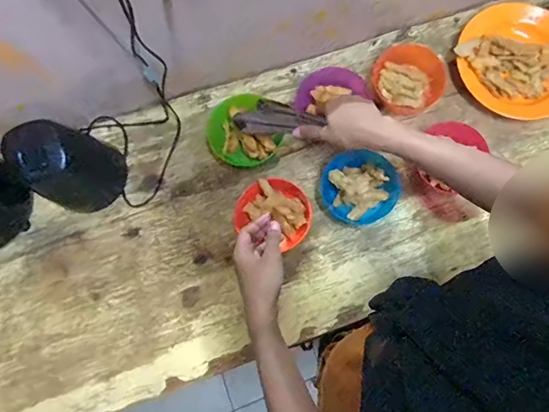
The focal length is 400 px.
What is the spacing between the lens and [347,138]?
0.491m

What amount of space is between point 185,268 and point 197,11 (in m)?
0.369

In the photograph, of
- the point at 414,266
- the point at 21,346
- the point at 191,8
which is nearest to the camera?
the point at 191,8

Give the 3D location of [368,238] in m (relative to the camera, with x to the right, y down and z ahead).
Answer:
(0.150, 0.051, 0.620)

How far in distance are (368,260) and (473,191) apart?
0.225 metres

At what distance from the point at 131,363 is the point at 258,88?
471 millimetres

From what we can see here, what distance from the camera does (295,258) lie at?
0.637 metres

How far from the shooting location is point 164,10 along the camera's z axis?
0.531 m

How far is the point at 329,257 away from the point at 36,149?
0.427 m

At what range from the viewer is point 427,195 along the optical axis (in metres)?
0.617

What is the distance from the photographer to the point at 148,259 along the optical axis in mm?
669

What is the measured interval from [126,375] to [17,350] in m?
0.162

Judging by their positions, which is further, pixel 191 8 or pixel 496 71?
pixel 496 71

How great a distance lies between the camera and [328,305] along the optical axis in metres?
0.615

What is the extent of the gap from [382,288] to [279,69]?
15.96 inches

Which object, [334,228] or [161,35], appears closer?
[161,35]

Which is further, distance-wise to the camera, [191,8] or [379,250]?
[379,250]

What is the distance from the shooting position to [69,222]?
70.3 cm

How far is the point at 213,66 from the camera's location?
2.125 feet

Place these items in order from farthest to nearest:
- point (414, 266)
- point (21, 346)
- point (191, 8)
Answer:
point (21, 346)
point (414, 266)
point (191, 8)

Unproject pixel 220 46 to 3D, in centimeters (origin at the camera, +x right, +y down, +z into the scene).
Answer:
(-7.3, -23.6, 62.3)

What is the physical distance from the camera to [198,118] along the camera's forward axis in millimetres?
704

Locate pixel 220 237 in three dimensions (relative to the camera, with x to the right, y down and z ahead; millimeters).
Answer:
(-78, 50, 665)
